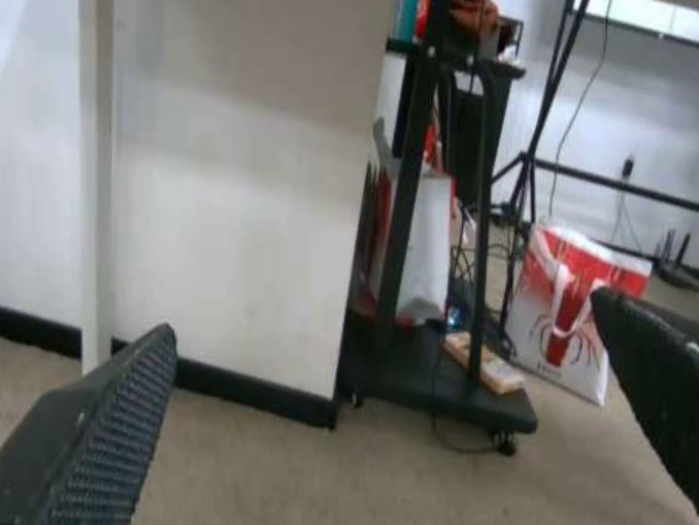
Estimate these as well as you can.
Relative to the camera, point <426, 347> sits at a depth of 114 centimetres.
In camera coordinates, point <512, 499> has a depth of 91 centimetres.
Between point <683, 465> and point <146, 252>, the lens is nearest to point <683, 465>.
Behind point <220, 444>, at a greater camera distance, sits point <547, 293>, by 45 centimetres.
In this image, the depth of point <570, 307> is roughly 128 centimetres.
